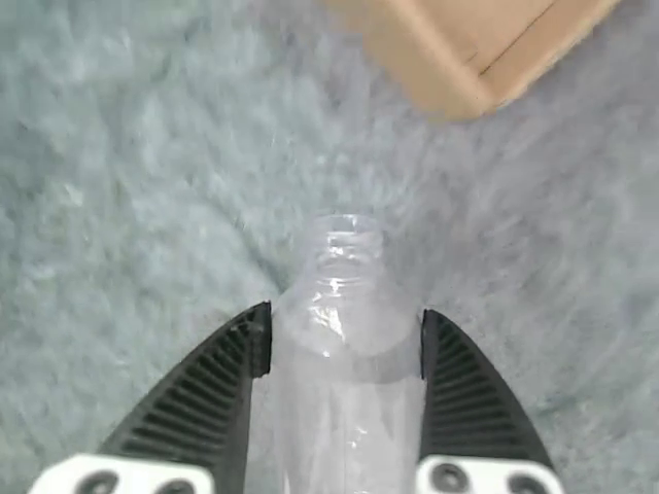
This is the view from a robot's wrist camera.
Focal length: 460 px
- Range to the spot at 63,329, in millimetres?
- roughly 199 mm
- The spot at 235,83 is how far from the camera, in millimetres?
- roughly 185 mm
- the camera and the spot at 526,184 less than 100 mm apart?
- no
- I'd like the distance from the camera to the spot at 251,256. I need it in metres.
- roughly 0.198 m
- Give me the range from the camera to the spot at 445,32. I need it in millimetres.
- roughly 185 mm
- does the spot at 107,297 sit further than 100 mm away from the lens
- yes
